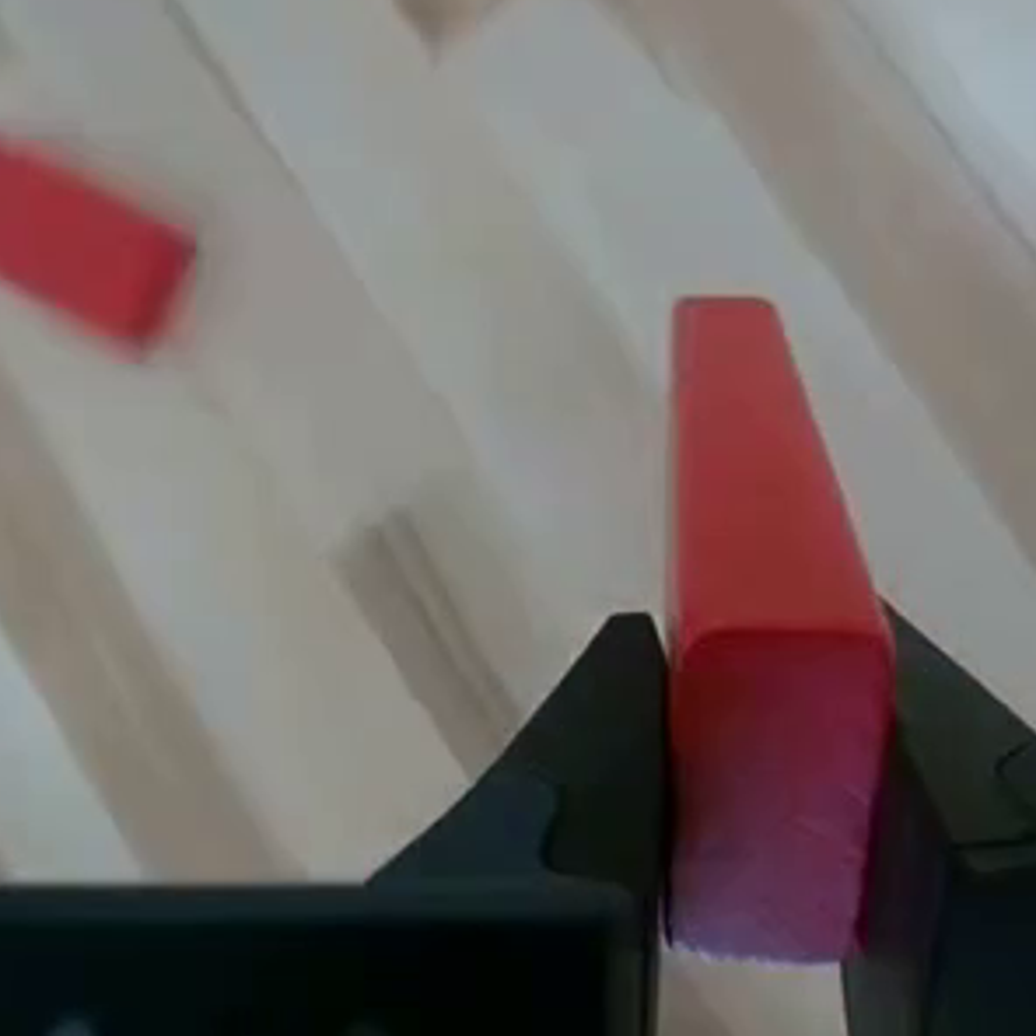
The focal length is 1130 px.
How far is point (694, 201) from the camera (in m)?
0.243
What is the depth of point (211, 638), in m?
0.277
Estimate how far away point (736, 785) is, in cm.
7.8
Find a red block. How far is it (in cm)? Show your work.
Location: (778, 708)
Edge pixels: (670, 630), (887, 630)
Size in the image = 887 - 670 = 217 px
Physical size ≈ 1.4 cm
Depth = focal length · physical size / size in the image = 1130 · 1.4 / 217 = 7.3 cm
